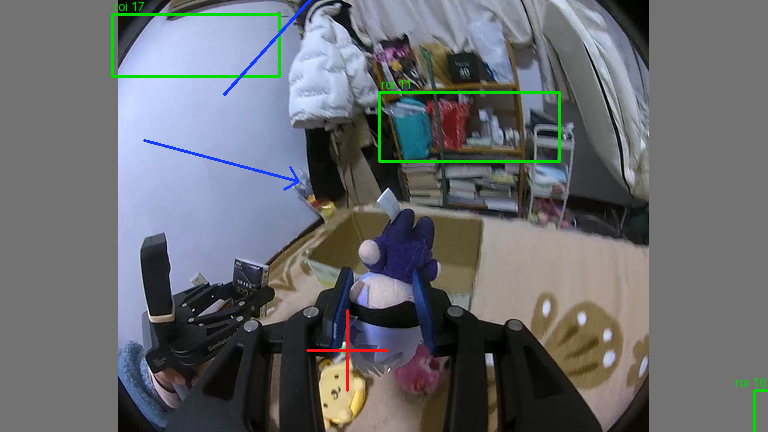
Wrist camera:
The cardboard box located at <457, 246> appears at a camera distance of 13.0 inches.
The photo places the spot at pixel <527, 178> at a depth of 30.5 inches.
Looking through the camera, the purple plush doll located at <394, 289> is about 4.4 inches away.
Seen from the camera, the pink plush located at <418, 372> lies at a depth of 7.2 inches.
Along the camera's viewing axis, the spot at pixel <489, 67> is 25.5 inches out.
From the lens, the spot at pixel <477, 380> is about 1.7 inches away.
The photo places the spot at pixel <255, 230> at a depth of 42.4 inches.
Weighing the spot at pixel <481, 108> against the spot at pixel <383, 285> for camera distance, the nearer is the spot at pixel <383, 285>.
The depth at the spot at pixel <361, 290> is 4.3 inches.
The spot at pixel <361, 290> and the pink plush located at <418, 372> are 6.4 inches apart.
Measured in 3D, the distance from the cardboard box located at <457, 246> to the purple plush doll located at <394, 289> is 9.8 inches.
